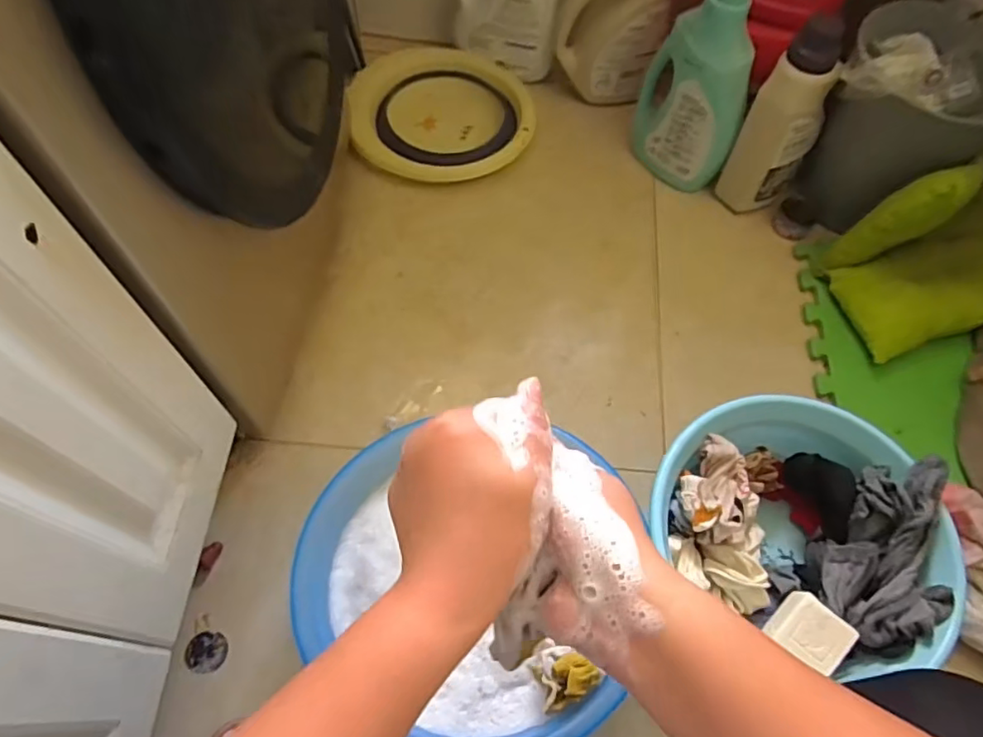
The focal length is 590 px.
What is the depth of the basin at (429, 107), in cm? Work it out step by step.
Edges: (347, 115), (535, 115)
Real size ≈ 32.0 cm
Size in pixels = 535 − 347 = 188 px
Distance = focal length × real size / size in pixels = 590 × 32.0 / 188 = 100.4 cm
